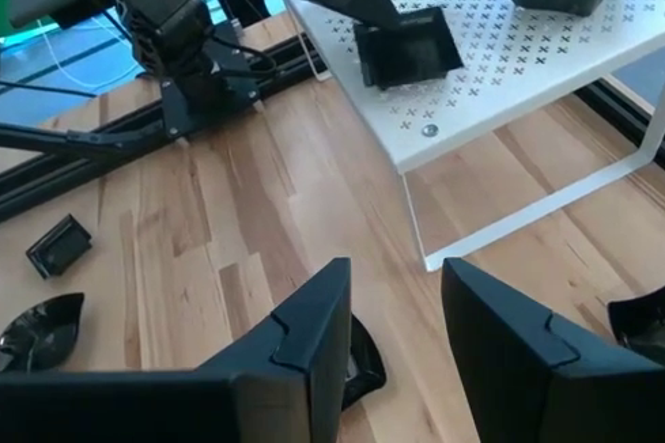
In 3D, how far are the fingertips from the small square black plate seen at (x=408, y=55)?
Options: 13.7 centimeters | 33.6 centimeters | 21.5 centimeters
21.5 centimeters
